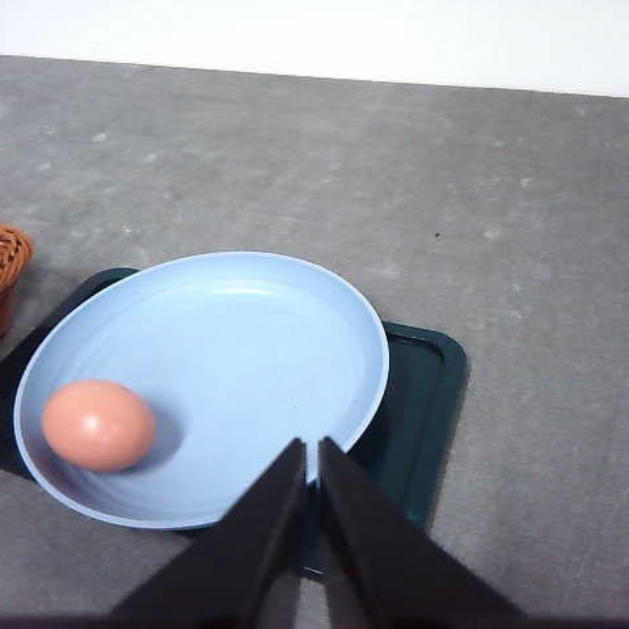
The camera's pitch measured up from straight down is 48 deg.
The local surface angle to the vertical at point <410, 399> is 89 deg.
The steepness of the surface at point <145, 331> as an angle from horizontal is 15 deg.
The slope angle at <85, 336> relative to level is 50 deg.
